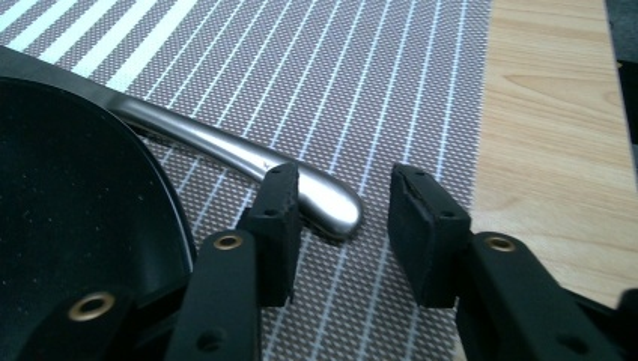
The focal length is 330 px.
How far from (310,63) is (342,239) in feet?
0.28

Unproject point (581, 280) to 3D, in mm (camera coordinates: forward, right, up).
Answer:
(101, 82, -31)

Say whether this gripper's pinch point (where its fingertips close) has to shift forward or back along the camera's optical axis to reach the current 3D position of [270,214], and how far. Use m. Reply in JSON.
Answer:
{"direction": "back", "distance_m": 0.039}

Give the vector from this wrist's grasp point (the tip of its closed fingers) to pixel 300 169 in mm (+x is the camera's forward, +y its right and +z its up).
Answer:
(-13, -14, 10)

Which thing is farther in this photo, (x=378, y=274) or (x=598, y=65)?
(x=598, y=65)

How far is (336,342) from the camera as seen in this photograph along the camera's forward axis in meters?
0.10

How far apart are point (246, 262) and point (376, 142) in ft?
0.27

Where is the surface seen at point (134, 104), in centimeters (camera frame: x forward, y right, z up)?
(12.0, -6.8, 2.8)

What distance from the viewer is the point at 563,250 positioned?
0.10 metres

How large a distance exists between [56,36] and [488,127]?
215 millimetres

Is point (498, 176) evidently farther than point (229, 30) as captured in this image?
No

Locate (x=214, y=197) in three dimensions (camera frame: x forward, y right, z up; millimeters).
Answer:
(119, -38, -6)

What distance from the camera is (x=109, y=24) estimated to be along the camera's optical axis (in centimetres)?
17.3

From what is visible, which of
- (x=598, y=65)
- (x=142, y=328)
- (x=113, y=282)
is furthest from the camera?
(x=598, y=65)

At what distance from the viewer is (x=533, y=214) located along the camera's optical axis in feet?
0.37

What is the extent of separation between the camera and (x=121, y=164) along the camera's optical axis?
0.322 feet

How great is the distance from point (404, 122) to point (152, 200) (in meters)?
0.10

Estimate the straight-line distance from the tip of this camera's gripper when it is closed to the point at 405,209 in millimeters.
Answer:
32

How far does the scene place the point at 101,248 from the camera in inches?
3.81

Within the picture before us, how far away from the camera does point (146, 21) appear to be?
0.17 metres

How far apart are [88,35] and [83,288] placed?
140 mm

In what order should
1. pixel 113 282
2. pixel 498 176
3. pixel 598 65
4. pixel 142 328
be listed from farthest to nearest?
pixel 598 65, pixel 498 176, pixel 113 282, pixel 142 328

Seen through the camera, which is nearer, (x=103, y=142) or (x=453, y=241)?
(x=453, y=241)

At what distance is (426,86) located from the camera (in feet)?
0.47

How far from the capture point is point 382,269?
10.4 centimetres

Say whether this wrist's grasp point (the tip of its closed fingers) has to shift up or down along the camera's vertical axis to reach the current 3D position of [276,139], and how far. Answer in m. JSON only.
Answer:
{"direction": "up", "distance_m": 0.023}

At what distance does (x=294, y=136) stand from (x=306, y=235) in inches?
1.68
